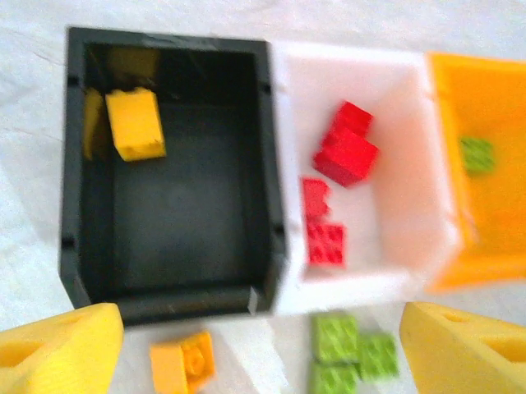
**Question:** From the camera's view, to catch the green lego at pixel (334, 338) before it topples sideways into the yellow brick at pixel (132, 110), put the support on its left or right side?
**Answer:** Left

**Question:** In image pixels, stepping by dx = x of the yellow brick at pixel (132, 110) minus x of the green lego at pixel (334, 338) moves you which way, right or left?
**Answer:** Left

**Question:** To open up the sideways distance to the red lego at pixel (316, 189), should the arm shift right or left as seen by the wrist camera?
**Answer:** Left

